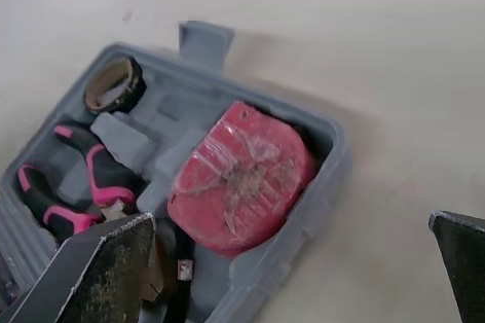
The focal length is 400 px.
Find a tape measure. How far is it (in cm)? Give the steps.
Location: (238, 176)
Endpoints: (201, 243), (281, 120)
Apparent size = sqrt((281 - 201)**2 + (243 - 120)**2) = 147 px
True size ~ 5.7 cm
Depth = focal length * true size / apparent size = 400 * 5.7 / 147 = 15.5 cm
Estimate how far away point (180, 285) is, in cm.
15.9
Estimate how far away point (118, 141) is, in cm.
21.7
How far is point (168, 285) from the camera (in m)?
0.155
